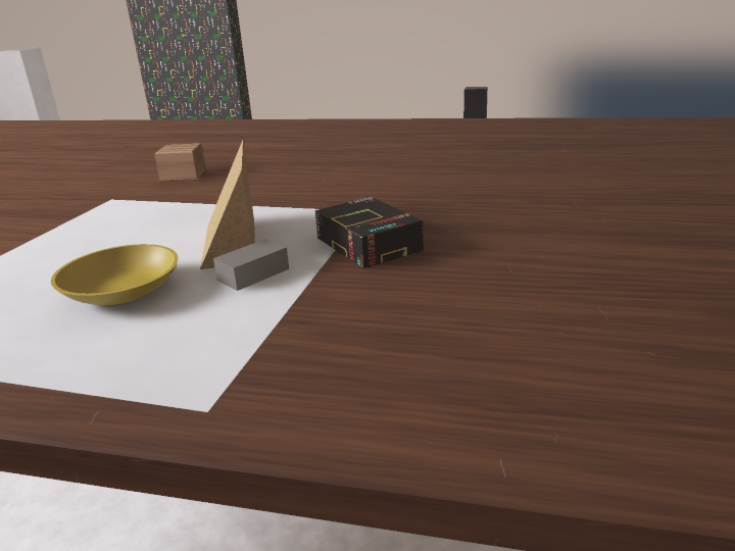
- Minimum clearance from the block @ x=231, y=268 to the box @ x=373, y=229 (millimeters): 51
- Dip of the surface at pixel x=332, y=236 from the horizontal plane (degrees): 90
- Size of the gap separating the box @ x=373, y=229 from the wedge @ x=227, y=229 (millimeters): 60
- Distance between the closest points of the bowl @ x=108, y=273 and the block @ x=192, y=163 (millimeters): 270
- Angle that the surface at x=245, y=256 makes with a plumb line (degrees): 89
